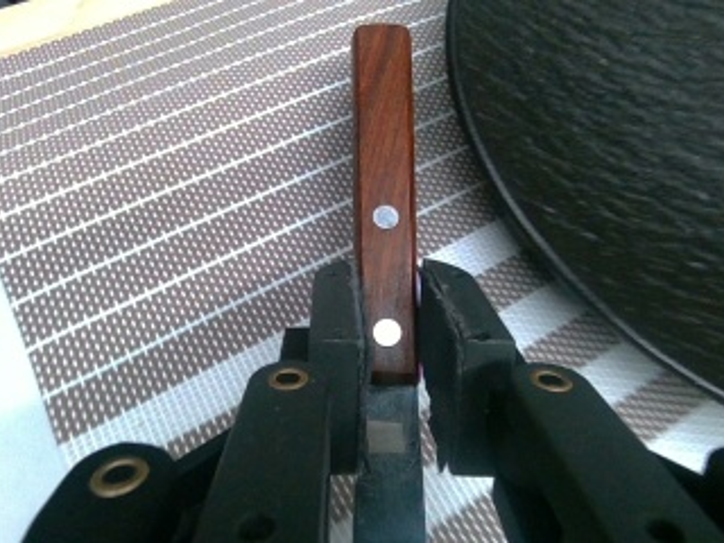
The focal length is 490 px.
camera-to-striped placemat at (148, 204) distance (cm):
13.3
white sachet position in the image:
no white sachet in this image
reddish wooden handle pixel:
(385, 136)
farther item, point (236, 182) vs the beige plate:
can't see any beige plate
